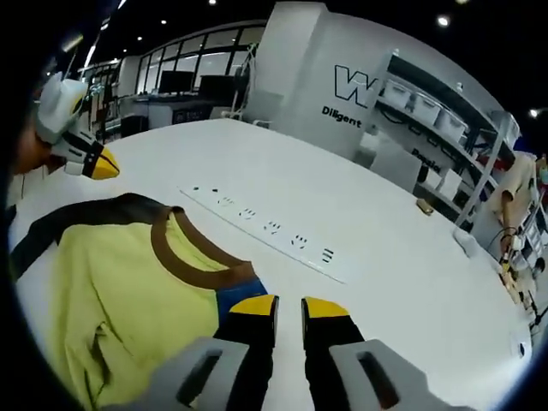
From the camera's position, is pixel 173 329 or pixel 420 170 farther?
pixel 420 170

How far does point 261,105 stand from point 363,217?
2027 millimetres

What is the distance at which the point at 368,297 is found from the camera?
0.190 m

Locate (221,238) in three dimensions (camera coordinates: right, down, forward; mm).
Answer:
(-77, 29, 209)

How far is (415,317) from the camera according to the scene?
0.171 meters

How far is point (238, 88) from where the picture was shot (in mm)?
1877

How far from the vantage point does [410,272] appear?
0.243m

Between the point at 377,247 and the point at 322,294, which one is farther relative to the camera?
the point at 377,247

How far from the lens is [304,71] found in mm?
1728

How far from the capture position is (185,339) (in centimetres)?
10.1

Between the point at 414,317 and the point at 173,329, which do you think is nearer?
the point at 173,329

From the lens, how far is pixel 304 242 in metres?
0.242

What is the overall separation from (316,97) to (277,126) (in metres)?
0.656

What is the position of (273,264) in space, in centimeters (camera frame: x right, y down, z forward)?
(-1.3, 5.6, 20.1)

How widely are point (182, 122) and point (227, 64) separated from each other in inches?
80.82

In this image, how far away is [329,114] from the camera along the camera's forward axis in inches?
79.16

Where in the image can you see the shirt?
[120,291]

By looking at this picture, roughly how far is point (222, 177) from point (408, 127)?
7.683ft
